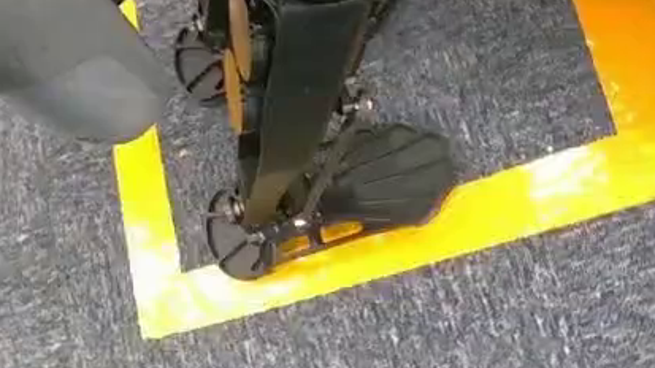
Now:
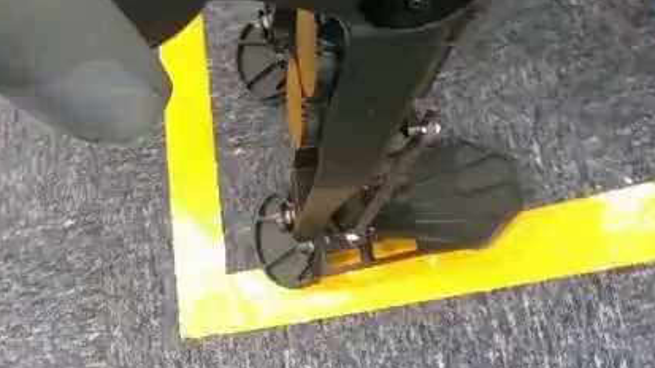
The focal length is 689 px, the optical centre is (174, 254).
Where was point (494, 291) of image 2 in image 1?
[437, 263]
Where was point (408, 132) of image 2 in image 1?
[343, 110]
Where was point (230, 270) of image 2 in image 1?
[185, 268]
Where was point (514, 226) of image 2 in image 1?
[450, 200]
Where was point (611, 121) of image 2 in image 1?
[529, 95]
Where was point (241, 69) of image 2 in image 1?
[180, 72]
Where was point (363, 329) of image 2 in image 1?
[319, 312]
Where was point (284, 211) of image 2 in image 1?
[233, 204]
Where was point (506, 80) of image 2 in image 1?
[430, 64]
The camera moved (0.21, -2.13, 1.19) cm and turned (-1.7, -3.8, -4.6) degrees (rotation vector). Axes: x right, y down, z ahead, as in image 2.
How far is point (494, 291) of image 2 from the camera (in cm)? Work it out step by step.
Same point in image 1: (437, 263)
Lens distortion: small
Without the rotation = (437, 263) rotated by (1.7, 3.8, 4.6) degrees = (490, 266)
Disparity in y = 266 - 291 = -25 px
Pixels from centre = 266 - 254 = 12 px
Depth = (focal length * move down - pixels from centre * move ahead) / disparity = (689 * (-2.13) - 12 * 1.19) / (-25) = (-1467.57 - 14.28) / (-25) = -1481.85 / (-25) = 59.3 cm
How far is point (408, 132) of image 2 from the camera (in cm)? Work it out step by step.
Same point in image 1: (343, 110)
Lens distortion: small
Without the rotation = (343, 110) rotated by (1.7, 3.8, 4.6) degrees = (406, 102)
Disparity in y = 102 - 132 = -30 px
Pixels from centre = 102 - 254 = -152 px
Depth = (focal length * move down - pixels from centre * move ahead) / disparity = (689 * (-2.13) - (-152) * 1.19) / (-30) = (-1467.57 - (-180.88)) / (-30) = -1286.69 / (-30) = 42.9 cm
